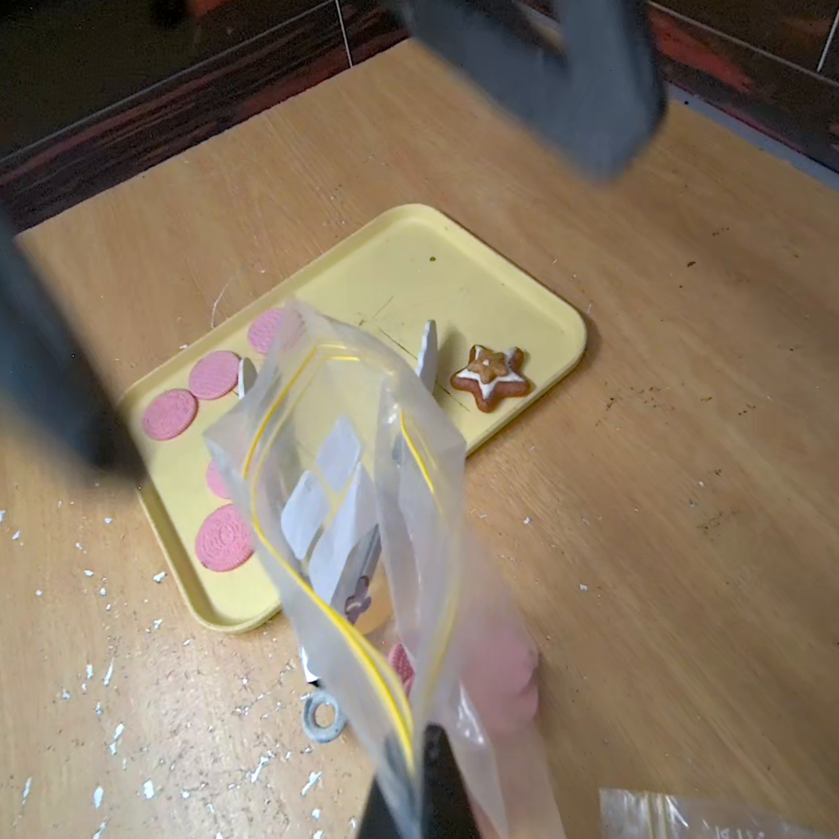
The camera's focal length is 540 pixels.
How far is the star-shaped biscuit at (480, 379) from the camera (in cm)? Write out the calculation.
Actual span: about 4.8 cm
Edges: (457, 390), (522, 360)
Span in the image = sqrt((522 - 457)^2 + (390 - 360)^2) = 72 px
Distance = focal length * actual span / span in the image = 540 * 4.8 / 72 = 36.0 cm
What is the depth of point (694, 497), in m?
0.302
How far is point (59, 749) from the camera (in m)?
0.302
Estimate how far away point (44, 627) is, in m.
0.342
